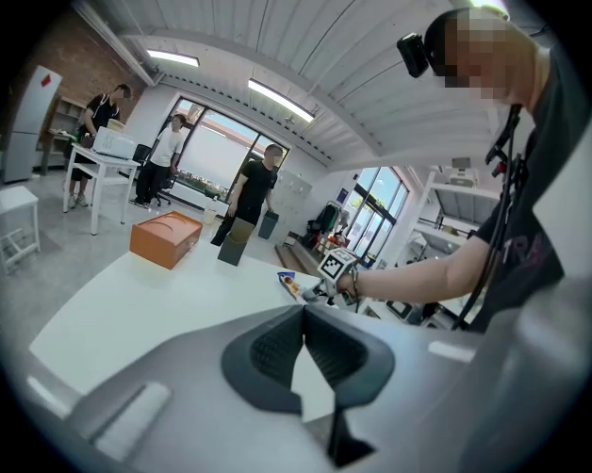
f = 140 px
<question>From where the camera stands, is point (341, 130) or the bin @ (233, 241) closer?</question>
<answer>The bin @ (233, 241).</answer>
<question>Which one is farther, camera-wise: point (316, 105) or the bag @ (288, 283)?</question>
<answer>Point (316, 105).</answer>
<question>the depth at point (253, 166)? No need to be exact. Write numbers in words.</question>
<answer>One hundred forty-eight centimetres.</answer>
